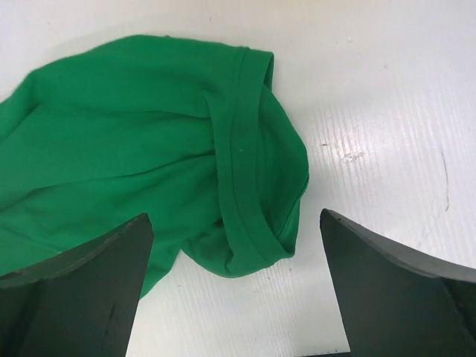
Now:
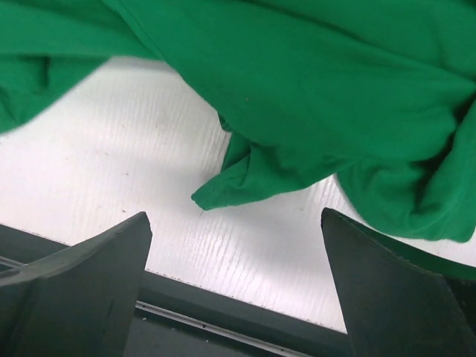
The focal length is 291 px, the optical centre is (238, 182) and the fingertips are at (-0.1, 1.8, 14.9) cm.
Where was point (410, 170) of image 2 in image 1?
[217, 229]
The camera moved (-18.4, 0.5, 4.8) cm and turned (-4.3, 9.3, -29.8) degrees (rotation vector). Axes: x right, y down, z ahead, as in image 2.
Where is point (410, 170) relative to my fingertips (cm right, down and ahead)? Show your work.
In image 1: (217, 229)
Lens distortion: small
With the camera's turn undone = (217, 229) rotated by (4.3, -9.3, 29.8) degrees = (155, 180)
Parallax in x = 155 − 410 = -255 px
Pixels from centre = 155 − 238 = -83 px
Depth = (focal length × move right − pixels from centre × move ahead) / parallax = (291 × (-18.4) − (-83) × 4.8) / (-255) = (-5354.4 − (-398.4)) / (-255) = -4956 / (-255) = 19.4 cm
Right of the camera = (x − centre x) × depth / focal length = (410 − 238) × 19.4 / 291 = 11.5 cm
Down from the camera = (y − centre y) × depth / focal length = (170 − 182) × 19.4 / 291 = -0.8 cm
Offset = (right, down, depth) − fingertips = (11.5, -0.8, 19.4) − (-0.1, 1.8, 14.9) = (11.6, -2.6, 4.5) cm
Is that point where the fingertips would close? no
